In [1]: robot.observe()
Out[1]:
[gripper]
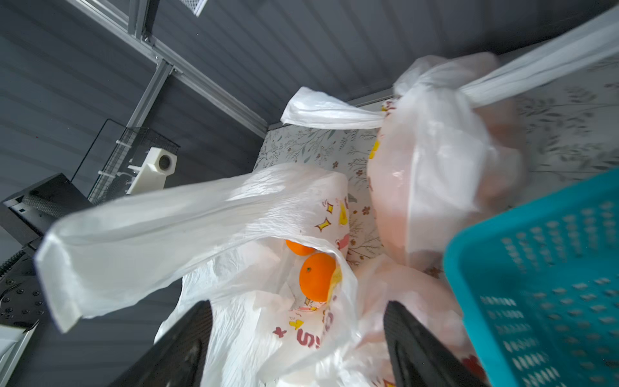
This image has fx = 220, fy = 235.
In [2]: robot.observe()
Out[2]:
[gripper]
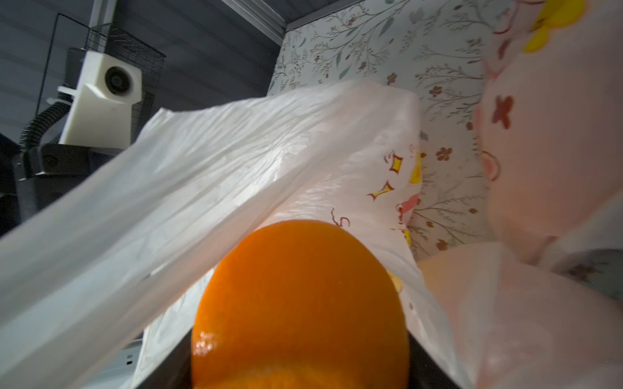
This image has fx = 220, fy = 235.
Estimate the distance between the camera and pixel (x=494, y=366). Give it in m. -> 0.112
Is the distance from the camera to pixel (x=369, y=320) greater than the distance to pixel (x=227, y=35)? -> No.
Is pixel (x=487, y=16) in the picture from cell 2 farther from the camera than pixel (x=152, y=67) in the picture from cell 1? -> No.
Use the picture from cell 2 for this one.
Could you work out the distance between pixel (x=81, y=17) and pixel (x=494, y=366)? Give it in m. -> 0.768
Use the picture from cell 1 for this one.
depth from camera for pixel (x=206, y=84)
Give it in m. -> 0.742
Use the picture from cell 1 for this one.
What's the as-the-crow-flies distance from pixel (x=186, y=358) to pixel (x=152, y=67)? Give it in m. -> 0.828
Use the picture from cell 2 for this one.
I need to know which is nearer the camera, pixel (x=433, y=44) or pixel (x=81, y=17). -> pixel (x=433, y=44)
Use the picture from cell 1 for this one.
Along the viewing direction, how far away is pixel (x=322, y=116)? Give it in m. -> 0.276
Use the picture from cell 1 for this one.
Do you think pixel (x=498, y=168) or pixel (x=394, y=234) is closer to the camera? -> pixel (x=498, y=168)
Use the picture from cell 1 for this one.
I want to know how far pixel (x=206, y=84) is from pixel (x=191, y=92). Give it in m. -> 0.054
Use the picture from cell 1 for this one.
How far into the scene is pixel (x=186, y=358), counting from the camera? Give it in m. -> 0.077
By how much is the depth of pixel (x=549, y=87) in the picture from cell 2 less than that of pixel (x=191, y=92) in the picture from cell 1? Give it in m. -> 0.626
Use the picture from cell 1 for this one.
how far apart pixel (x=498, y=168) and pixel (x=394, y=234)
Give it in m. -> 0.117
